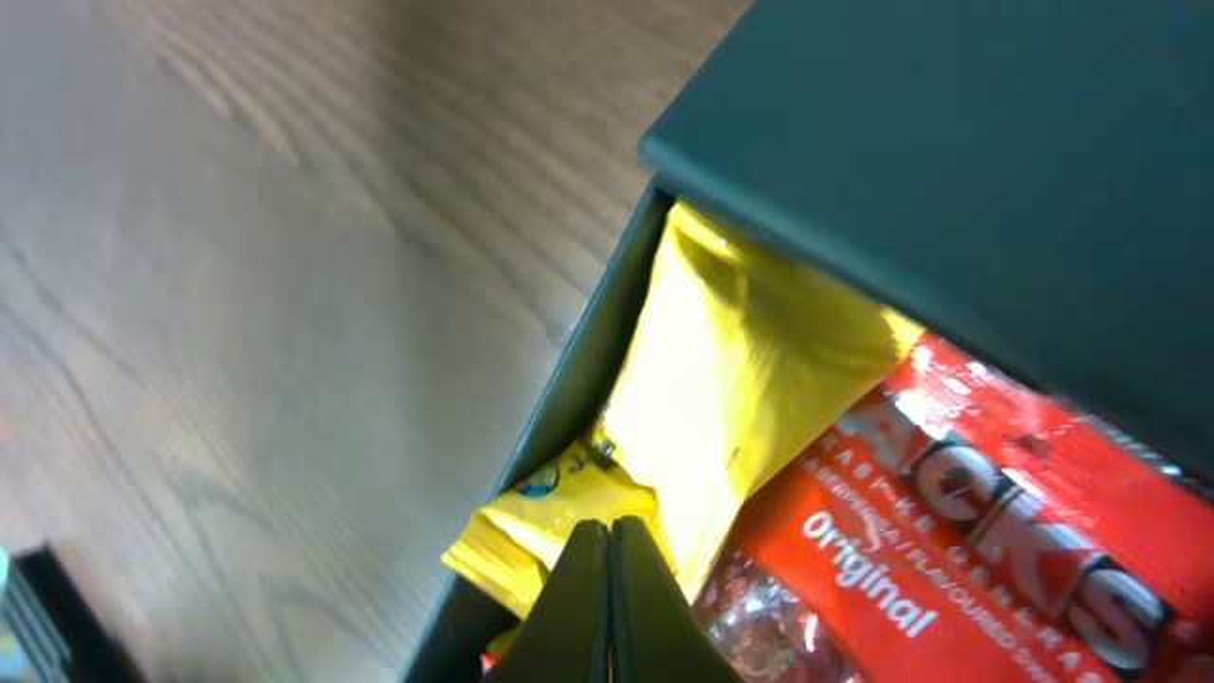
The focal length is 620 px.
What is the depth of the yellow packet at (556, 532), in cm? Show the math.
Actual span ≈ 4.3 cm
Endpoints: (479, 588), (630, 480)
Apparent span = √((630 − 479)² + (588 − 480)²) = 186 px
Depth = focal length × actual span / apparent span = 620 × 4.3 / 186 = 14.3 cm
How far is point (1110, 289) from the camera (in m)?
0.09
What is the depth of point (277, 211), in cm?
30.3
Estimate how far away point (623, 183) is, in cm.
21.2
